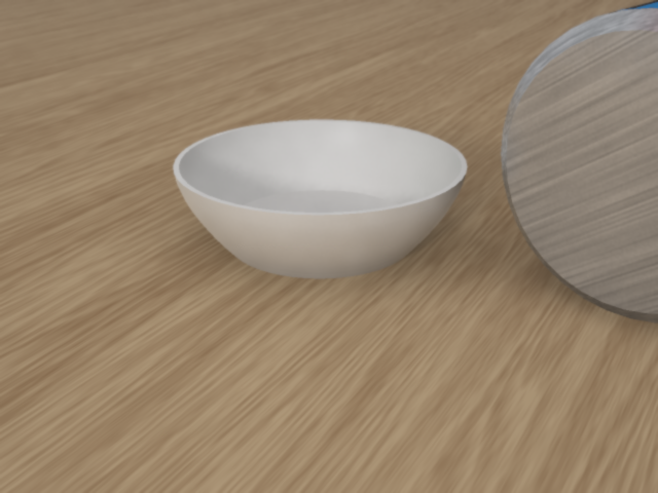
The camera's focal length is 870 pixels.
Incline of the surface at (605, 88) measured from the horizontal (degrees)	90
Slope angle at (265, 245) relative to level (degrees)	59
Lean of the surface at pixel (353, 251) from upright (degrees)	32
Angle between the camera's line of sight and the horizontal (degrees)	24
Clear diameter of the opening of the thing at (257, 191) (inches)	3
